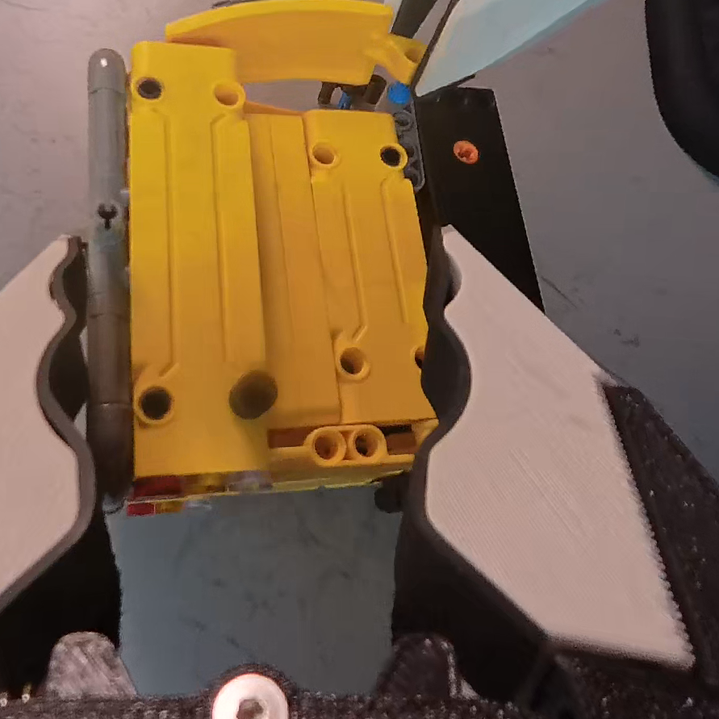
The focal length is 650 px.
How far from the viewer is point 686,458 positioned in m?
0.089

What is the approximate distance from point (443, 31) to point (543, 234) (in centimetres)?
12.3

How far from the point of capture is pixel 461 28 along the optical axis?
135 mm

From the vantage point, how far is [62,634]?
69mm

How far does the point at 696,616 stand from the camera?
2.81 inches

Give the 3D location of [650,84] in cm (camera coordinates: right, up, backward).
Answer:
(11.6, 11.4, -27.5)

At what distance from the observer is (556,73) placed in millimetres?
266

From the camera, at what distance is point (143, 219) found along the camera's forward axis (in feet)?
0.379

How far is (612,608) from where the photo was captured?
71mm

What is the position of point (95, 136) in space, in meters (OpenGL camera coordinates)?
(-0.052, 0.044, -0.119)

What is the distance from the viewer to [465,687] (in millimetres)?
76

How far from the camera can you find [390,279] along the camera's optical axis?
140 millimetres

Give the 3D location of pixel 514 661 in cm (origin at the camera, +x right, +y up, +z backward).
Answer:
(1.5, -3.0, -7.1)
